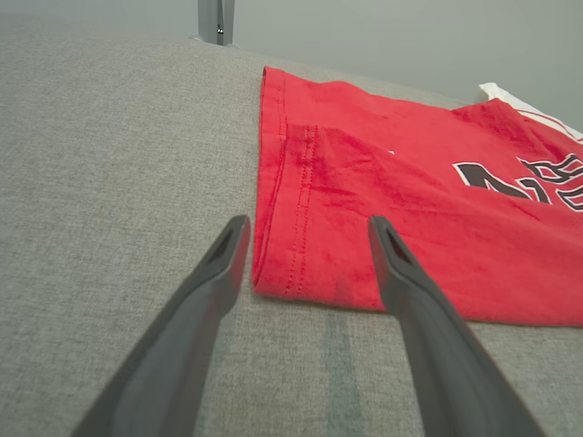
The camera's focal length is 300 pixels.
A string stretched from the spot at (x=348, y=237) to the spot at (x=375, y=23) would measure 52.9 cm.
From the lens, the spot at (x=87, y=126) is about 16.9 cm away.
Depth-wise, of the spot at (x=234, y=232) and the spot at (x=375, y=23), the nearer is the spot at (x=234, y=232).
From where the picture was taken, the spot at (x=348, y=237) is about 13.9 cm away.
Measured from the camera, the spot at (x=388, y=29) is 51.6 cm away.
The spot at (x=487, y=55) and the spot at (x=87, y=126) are 66.2 cm apart.
